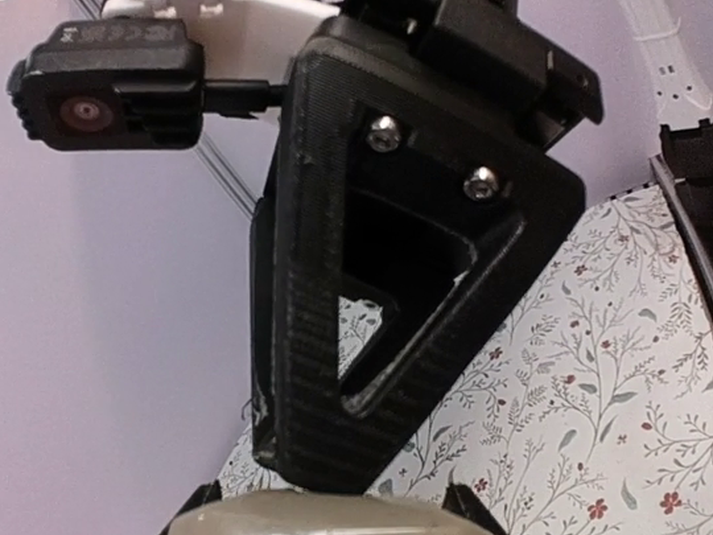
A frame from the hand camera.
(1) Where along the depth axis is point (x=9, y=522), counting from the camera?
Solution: 40.4 cm
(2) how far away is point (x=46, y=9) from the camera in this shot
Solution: 64.6 cm
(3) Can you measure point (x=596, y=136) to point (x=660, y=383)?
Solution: 44.3 cm
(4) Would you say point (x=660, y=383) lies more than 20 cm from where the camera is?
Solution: yes
